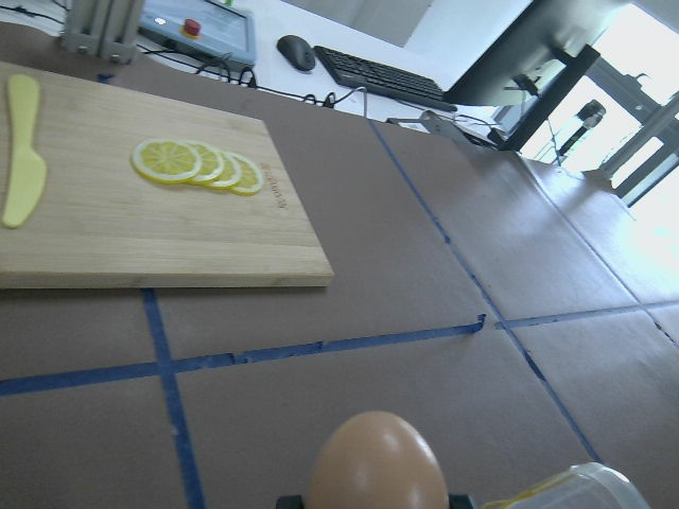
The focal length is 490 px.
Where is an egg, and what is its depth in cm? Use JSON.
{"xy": [376, 463], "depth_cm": 14.9}
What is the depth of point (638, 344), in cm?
72.5
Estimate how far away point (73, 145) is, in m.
0.405
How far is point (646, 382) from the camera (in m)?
0.656
